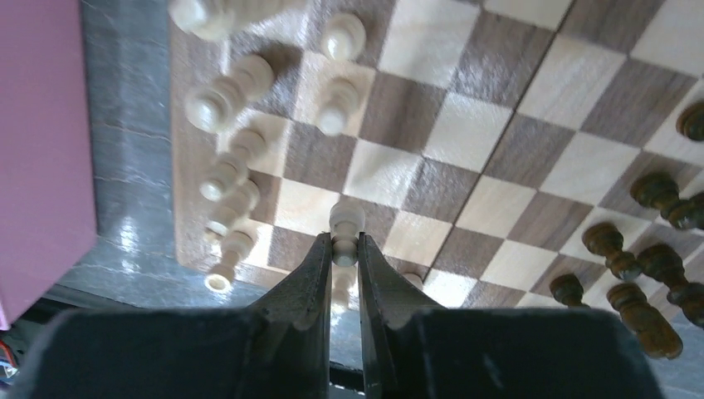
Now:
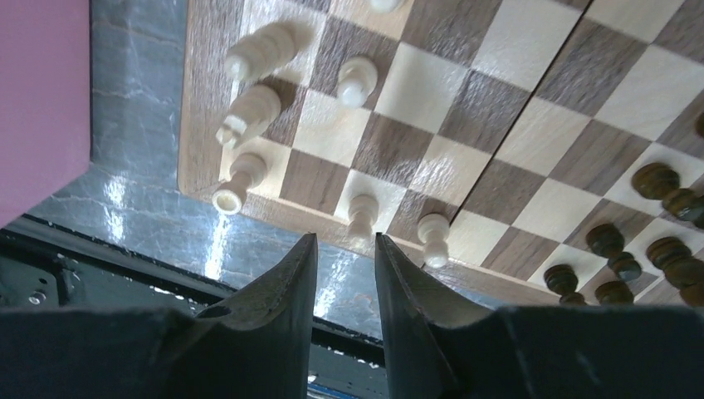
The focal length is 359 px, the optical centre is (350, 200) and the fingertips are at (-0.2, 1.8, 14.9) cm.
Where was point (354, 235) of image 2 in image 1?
[334, 302]
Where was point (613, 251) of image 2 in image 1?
[573, 300]
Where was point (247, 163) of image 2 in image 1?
[235, 242]
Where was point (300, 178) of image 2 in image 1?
[284, 249]
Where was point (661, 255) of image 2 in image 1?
[619, 299]
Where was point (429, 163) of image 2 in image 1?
[397, 233]
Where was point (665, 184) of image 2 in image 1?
[609, 245]
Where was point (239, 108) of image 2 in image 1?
[220, 212]
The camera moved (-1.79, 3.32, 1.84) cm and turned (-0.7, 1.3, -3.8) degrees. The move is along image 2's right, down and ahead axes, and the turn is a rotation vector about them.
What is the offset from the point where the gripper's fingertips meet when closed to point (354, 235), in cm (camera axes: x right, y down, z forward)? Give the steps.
In image 1: (334, 302)
Lens distortion: small
Without the rotation = (334, 302) rotated by (0.7, -1.3, 3.8) degrees = (319, 296)
Shift in y = 296 - 235 = 61 px
Pixels from centre = 296 - 200 = 96 px
Depth = (focal length * move down - pixels from centre * move ahead) / shift = (359 * 3.32 - 96 * 1.84) / 61 = (1191.88 - 176.64) / 61 = 1015.24 / 61 = 16.6 cm
Right of the camera = (x - centre x) * depth / focal length = (354 - 350) * 16.6 / 359 = 0.2 cm
Down from the camera = (y - centre y) * depth / focal length = (235 - 200) * 16.6 / 359 = 1.6 cm
From the fingertips = (right, down, depth) - fingertips = (0.2, 1.6, 16.6) - (-0.2, 1.8, 14.9) = (0.4, -0.2, 1.7) cm
Between the fingers? maybe
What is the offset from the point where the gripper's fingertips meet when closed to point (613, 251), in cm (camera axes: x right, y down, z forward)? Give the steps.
In image 1: (573, 300)
Lens distortion: small
Without the rotation = (573, 300) rotated by (0.7, -1.3, 3.8) degrees = (554, 308)
Shift in x = 554 - 613 = -59 px
Pixels from centre = 554 - 350 = 204 px
Depth = (focal length * move right - pixels from centre * move ahead) / shift = (359 * (-1.79) - 204 * 1.84) / (-59) = (-642.61 - 375.36) / (-59) = -1017.97 / (-59) = 17.3 cm
Right of the camera = (x - centre x) * depth / focal length = (613 - 350) * 17.3 / 359 = 12.7 cm
Down from the camera = (y - centre y) * depth / focal length = (251 - 200) * 17.3 / 359 = 2.5 cm
From the fingertips = (right, down, depth) - fingertips = (12.7, 2.5, 17.3) - (-0.2, 1.8, 14.9) = (12.9, 0.7, 2.4) cm
Between the fingers? no
